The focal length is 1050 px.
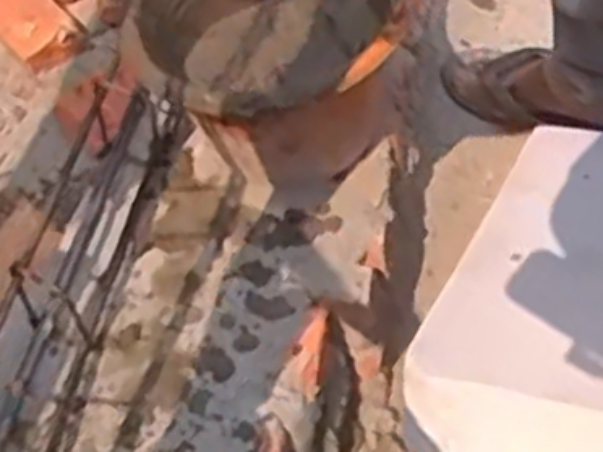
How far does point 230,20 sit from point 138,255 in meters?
0.244

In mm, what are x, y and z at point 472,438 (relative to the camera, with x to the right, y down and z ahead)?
(112, 139, 684)

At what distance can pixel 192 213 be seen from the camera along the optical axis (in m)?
0.987

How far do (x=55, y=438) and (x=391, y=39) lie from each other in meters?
0.408

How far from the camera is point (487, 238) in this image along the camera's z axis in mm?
888

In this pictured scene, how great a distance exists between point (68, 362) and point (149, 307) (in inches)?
3.15

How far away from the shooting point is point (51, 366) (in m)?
0.875

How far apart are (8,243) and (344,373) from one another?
464 mm

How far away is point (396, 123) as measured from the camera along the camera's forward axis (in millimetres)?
1016

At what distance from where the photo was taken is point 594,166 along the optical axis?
3.435 feet

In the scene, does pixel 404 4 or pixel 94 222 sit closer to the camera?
pixel 404 4

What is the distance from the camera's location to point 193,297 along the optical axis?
91.3 cm

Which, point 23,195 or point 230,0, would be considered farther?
point 23,195

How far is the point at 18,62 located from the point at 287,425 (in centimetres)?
67.0

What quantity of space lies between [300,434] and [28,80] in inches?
25.26

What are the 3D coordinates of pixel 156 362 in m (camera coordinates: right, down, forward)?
(-0.117, 0.111, 0.875)

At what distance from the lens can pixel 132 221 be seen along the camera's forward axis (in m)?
0.967

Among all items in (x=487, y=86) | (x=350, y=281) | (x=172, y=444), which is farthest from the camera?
(x=487, y=86)

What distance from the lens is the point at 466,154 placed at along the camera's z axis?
1.226 metres

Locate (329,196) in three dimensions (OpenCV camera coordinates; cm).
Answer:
(2.6, -2.7, 96.6)

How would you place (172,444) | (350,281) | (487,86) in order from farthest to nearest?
1. (487,86)
2. (350,281)
3. (172,444)

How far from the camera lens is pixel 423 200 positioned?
118.1cm

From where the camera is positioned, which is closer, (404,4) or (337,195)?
(404,4)
